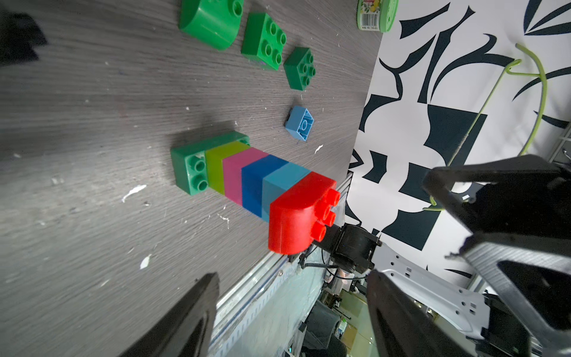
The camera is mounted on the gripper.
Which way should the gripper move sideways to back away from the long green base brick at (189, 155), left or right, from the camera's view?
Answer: right
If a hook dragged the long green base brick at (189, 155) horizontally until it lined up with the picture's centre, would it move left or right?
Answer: right
